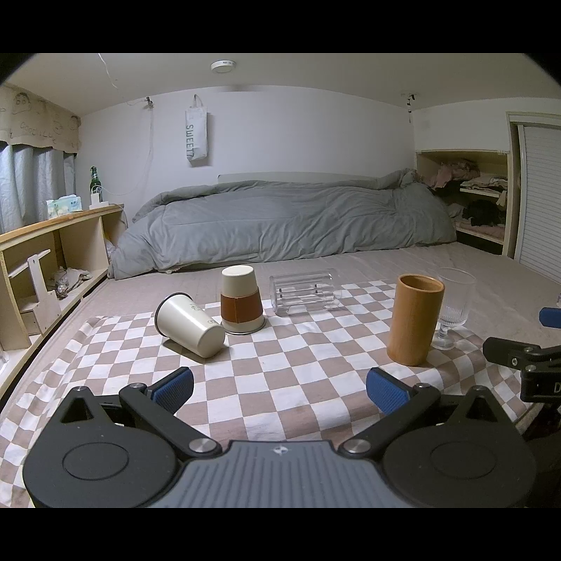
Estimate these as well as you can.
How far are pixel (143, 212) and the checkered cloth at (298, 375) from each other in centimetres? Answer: 121.9
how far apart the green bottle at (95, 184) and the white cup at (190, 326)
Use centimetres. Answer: 132.6
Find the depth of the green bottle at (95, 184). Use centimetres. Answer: 106.1
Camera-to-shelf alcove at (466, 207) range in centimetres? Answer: 138.1
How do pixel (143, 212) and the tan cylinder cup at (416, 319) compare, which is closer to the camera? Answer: tan cylinder cup at (416, 319)
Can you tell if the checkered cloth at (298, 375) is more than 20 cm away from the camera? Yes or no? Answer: Yes.
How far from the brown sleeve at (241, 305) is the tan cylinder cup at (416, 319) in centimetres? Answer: 27.4
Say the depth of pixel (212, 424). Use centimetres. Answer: 27.2
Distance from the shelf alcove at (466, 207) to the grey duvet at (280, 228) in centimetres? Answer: 136.3
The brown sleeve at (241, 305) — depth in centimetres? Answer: 43.5
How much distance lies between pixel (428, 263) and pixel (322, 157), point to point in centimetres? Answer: 90.4
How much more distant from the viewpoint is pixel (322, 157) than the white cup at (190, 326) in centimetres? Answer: 101.9
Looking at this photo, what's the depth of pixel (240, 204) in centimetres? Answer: 117.1
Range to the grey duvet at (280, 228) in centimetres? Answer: 113.3
